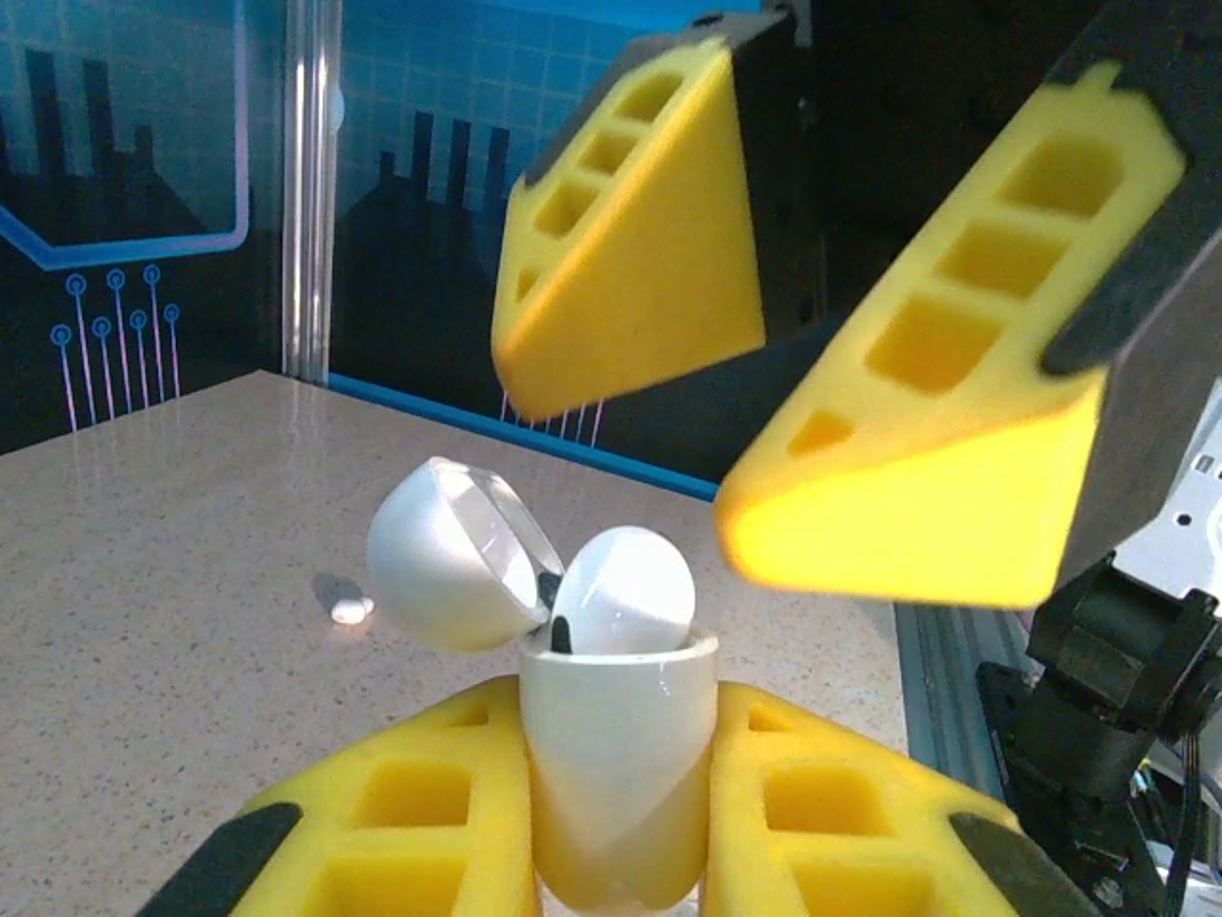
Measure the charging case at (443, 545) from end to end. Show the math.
True size ≈ 2.0 cm
Edges: (402, 481), (507, 643)
Size in the image = √((507 − 402)² + (643 − 481)²) = 193 px
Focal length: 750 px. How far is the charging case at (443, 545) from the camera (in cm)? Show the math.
Depth = focal length × true size ÷ size in the image = 750 × 2.0 ÷ 193 = 7.8 cm
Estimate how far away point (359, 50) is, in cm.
74.6
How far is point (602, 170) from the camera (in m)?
0.124
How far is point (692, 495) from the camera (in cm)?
78.2
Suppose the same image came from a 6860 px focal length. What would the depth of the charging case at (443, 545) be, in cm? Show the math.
Depth = focal length × true size ÷ size in the image = 6860 × 2.0 ÷ 193 = 71.1 cm
